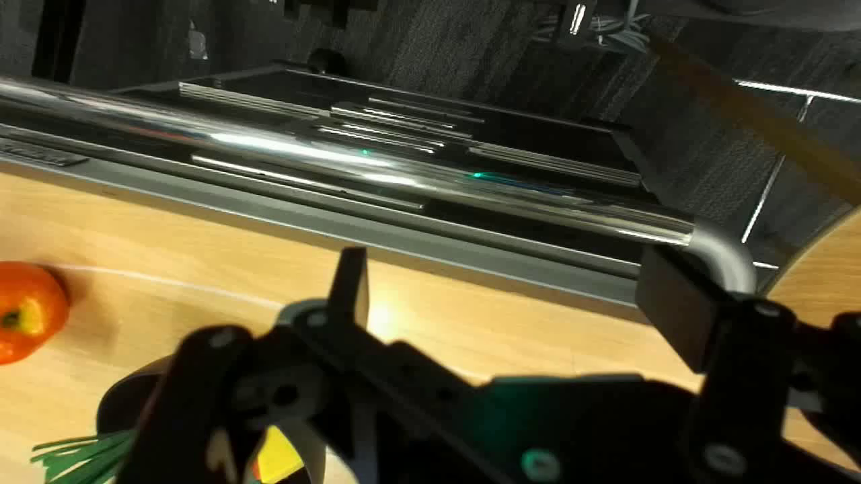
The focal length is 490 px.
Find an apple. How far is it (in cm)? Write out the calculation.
Position in the image: (30, 315)
Opposite edges: (35, 263), (35, 351)
Size in the image = 351 - 263 = 88 px
True size ~ 6.5 cm
Depth = focal length * true size / size in the image = 490 * 6.5 / 88 = 36.2 cm
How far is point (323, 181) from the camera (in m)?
0.365
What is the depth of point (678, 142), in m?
0.961
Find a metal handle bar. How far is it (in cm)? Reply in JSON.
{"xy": [403, 172], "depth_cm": 31.9}
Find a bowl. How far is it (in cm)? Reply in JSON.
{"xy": [125, 400], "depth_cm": 35.9}
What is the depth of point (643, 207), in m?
0.301
